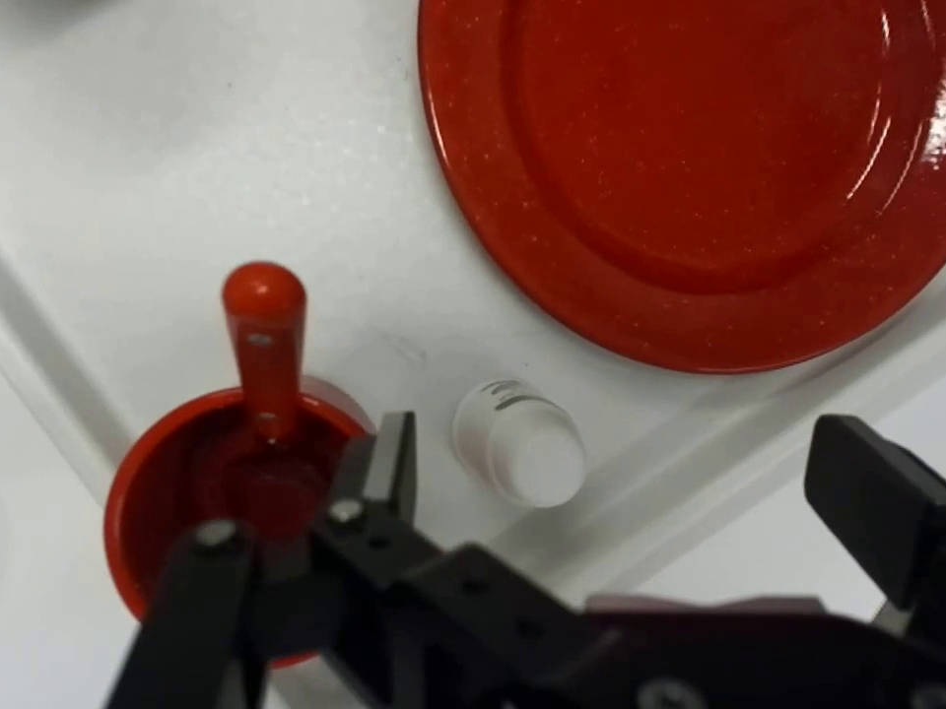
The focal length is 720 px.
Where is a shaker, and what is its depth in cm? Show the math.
Pixel: (521, 447)
Edges: (490, 487), (551, 401)
Apparent size = √((551 - 490)² + (487 - 401)²) = 105 px
Real size ≈ 3.9 cm
Distance = focal length × real size / apparent size = 720 × 3.9 / 105 = 26.7 cm
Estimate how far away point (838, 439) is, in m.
0.151
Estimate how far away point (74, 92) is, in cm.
29.3
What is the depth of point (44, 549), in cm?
30.2
